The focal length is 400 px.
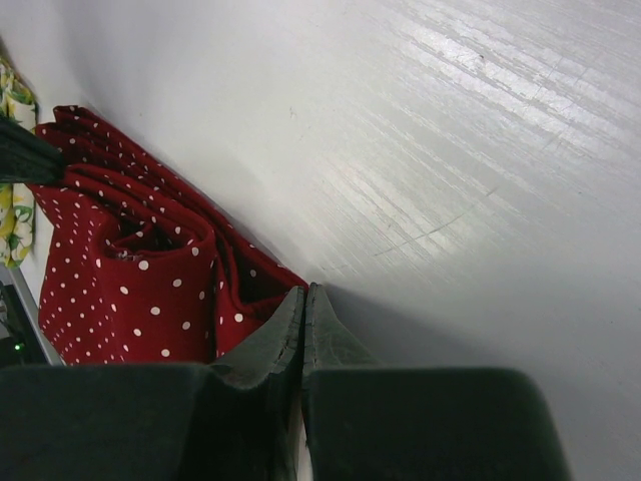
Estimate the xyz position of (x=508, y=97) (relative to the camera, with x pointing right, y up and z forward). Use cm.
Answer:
(4.5, 3.5, 9.6)

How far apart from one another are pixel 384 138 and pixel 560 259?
0.058m

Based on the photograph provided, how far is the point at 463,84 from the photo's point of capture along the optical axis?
10.2cm

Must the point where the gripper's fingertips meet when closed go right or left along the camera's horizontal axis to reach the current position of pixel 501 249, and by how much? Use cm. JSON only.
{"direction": "right", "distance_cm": 5.2}

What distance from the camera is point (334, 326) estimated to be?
0.101 meters

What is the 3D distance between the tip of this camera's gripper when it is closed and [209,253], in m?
0.043

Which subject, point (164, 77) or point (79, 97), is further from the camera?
point (79, 97)

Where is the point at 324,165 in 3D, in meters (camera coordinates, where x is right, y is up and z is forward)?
(0.001, 0.027, 0.137)

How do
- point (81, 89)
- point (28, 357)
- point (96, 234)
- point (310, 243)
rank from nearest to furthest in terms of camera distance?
point (310, 243)
point (96, 234)
point (81, 89)
point (28, 357)

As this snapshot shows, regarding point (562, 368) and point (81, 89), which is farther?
point (81, 89)

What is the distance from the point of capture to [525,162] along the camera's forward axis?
96mm

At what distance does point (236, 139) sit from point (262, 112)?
1.9 cm

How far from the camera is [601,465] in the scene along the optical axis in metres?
0.096

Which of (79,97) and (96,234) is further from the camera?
(79,97)

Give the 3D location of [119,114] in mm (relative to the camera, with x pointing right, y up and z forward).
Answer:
(-119, 76, 231)

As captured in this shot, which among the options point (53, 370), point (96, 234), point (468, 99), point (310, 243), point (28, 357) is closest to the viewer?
point (53, 370)

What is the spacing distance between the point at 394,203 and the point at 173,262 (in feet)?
0.277

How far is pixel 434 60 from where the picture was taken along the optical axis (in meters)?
0.106

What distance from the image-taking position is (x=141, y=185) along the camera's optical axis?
0.190 m

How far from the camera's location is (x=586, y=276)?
9.1 cm

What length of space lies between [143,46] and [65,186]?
85 millimetres

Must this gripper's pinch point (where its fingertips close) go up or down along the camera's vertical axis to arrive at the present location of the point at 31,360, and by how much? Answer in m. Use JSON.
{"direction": "down", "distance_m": 0.119}

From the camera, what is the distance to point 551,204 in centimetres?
9.4

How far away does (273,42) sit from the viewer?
0.467ft

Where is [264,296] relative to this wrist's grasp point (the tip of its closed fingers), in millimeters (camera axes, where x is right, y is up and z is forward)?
(-18, -2, 8)

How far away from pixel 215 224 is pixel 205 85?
61mm

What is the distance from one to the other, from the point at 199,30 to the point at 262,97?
0.166 feet
